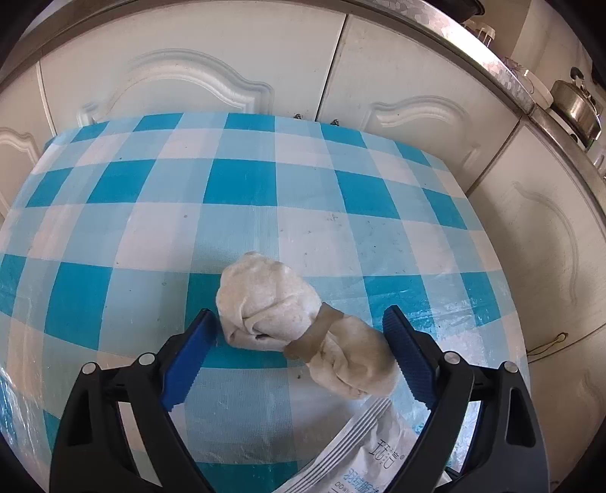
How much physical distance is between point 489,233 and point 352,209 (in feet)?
1.401

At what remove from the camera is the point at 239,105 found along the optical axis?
0.241 metres

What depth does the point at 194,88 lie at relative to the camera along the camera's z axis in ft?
0.679

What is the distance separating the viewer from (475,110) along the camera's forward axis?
0.256 metres

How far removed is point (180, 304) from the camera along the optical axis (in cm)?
11.7

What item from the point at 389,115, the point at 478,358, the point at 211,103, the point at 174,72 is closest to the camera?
the point at 478,358

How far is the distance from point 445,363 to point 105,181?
0.856ft

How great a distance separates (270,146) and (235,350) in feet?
0.604

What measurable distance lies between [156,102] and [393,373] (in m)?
0.344

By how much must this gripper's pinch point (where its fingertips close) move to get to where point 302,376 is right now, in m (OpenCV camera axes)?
(0.002, 0.035, -0.018)

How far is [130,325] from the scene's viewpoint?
0.102 m

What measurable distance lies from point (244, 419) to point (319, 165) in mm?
210

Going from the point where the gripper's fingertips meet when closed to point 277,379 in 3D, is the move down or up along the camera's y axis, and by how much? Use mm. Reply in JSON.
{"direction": "down", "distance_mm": 35}

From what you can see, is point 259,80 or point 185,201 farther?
point 259,80

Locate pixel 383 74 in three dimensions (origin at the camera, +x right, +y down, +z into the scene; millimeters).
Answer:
(107, -221, 220)

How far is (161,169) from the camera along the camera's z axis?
168 mm

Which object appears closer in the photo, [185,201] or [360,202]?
[185,201]

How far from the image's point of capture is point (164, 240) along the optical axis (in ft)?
0.445

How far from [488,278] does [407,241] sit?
122mm

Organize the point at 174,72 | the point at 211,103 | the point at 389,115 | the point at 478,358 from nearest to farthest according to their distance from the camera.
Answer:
the point at 478,358 → the point at 174,72 → the point at 211,103 → the point at 389,115

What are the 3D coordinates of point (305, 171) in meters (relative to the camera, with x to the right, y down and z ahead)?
(0.005, -0.069, 0.203)

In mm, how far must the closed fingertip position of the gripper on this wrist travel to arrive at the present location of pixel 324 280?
27

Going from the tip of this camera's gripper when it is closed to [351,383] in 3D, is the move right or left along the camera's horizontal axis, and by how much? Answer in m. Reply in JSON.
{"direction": "right", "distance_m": 0.023}

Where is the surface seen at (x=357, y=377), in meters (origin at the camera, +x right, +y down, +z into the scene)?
(0.025, 0.055, 0.086)

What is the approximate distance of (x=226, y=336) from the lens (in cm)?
10.2

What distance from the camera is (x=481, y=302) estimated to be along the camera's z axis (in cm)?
17.1

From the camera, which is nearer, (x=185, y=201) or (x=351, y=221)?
(x=185, y=201)
